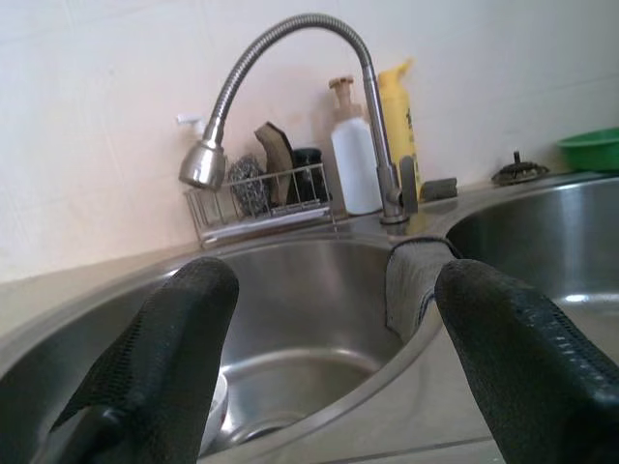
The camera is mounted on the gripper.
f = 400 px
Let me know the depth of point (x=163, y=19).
About 0.546 m

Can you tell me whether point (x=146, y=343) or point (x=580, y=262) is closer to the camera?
Point (x=146, y=343)

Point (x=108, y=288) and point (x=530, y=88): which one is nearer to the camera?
Point (x=108, y=288)

